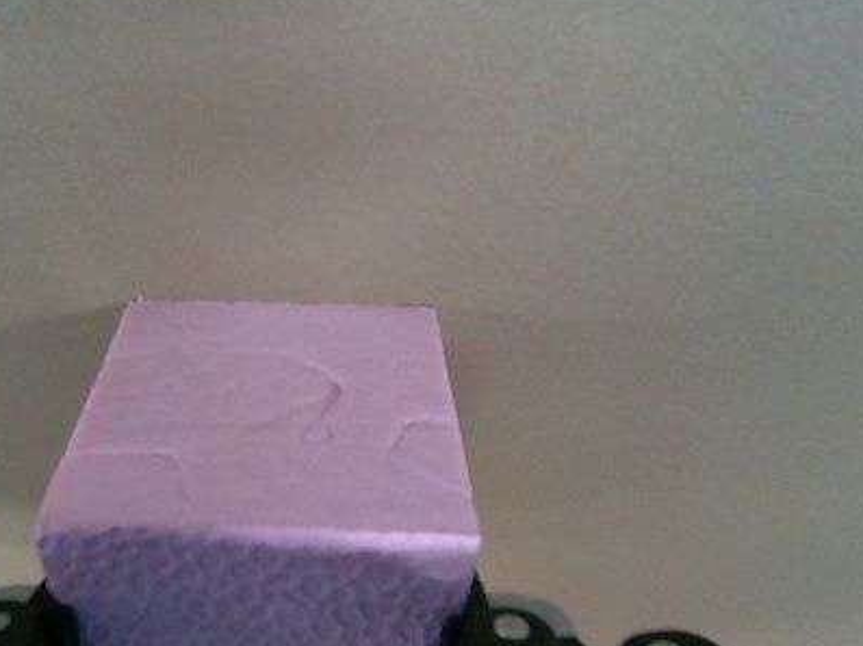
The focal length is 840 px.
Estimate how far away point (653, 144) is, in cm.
14.5
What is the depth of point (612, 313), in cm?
16.3
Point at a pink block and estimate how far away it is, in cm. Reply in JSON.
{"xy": [261, 534], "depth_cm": 10.9}
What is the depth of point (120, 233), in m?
0.155
